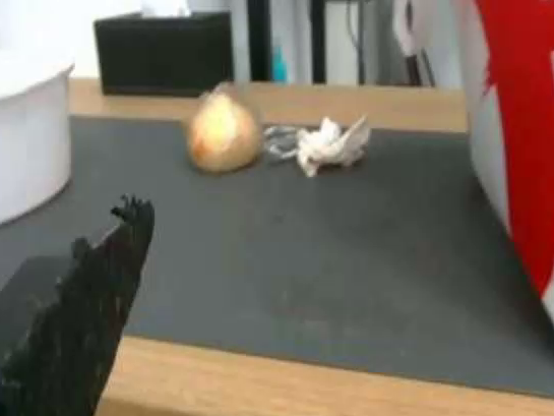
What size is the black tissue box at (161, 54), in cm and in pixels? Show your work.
Actual size ≈ 22.8 cm
Opposite edges: (98, 55), (232, 53)
Size in pixels = sqrt((232 - 98)^2 + (55 - 53)^2) = 134 px
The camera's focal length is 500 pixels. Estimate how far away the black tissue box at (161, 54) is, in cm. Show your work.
Distance = focal length * actual size / size in pixels = 500 * 22.8 / 134 = 85.1 cm
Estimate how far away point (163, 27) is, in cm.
81.3
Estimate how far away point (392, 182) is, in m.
0.510
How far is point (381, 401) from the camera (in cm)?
27.9
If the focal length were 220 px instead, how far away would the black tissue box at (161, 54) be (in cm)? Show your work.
Distance = focal length * actual size / size in pixels = 220 * 22.8 / 134 = 37.4 cm
